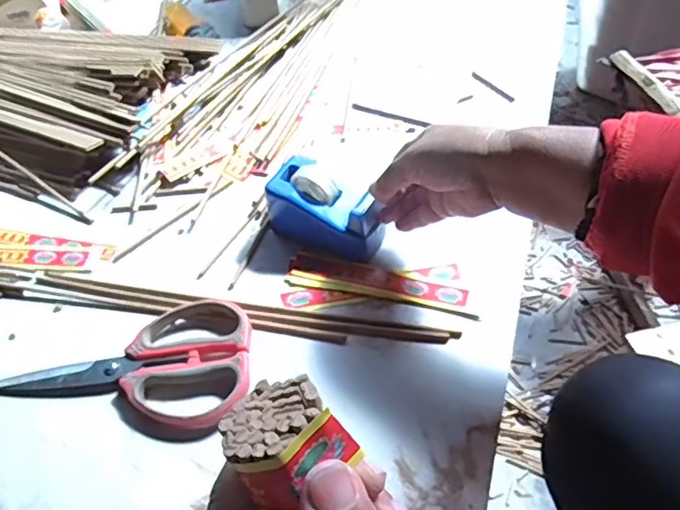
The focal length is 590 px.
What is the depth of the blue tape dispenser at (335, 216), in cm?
49.3
